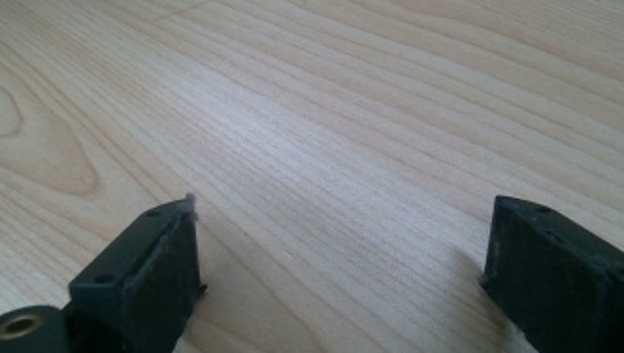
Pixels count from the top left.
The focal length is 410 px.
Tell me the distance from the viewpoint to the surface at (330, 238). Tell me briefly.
Seen from the camera, the surface at (330, 238) lies at a depth of 0.109 m.
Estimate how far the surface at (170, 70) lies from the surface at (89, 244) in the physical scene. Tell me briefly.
As the crow flies, the surface at (89, 244) to the surface at (170, 70) is 0.064 m.
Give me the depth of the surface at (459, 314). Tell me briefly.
The camera is separated from the surface at (459, 314) by 0.100 m.
